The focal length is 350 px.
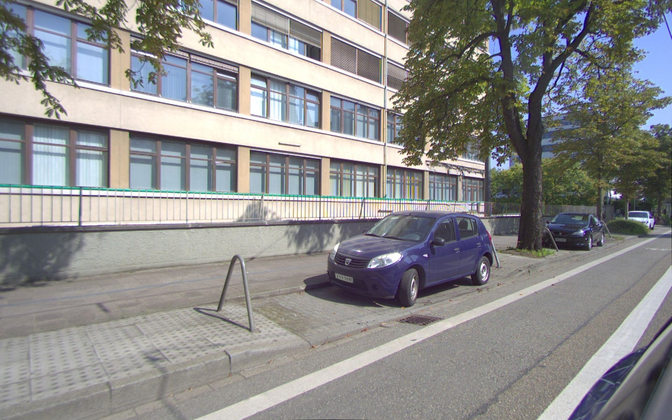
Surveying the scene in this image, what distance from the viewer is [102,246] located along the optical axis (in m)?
6.85

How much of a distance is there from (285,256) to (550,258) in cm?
765

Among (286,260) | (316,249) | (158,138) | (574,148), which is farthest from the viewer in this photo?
(574,148)

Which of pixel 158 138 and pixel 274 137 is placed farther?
pixel 274 137

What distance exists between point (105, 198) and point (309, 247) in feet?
32.4

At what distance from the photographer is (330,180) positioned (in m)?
23.6

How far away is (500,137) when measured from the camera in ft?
44.7

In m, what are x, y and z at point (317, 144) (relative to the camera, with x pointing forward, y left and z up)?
(22.10, 0.88, 3.79)

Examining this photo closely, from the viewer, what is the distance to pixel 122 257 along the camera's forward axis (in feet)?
23.2

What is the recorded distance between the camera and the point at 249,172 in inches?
748

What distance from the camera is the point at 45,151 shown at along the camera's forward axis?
539 inches

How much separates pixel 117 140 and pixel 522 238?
1628cm

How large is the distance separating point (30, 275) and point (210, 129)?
487 inches

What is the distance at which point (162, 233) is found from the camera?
7.58 meters

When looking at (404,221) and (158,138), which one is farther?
(158,138)

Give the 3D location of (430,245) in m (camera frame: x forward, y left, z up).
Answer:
(6.07, -1.72, -0.67)

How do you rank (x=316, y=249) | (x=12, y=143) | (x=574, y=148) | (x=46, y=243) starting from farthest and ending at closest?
(x=574, y=148)
(x=12, y=143)
(x=316, y=249)
(x=46, y=243)

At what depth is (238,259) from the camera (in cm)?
878

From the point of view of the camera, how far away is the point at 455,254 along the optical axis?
21.2ft

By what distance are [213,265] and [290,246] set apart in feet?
7.94

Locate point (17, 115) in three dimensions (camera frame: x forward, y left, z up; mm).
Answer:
(12866, 11636, 3228)

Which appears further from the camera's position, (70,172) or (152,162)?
(152,162)

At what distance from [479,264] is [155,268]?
6819mm
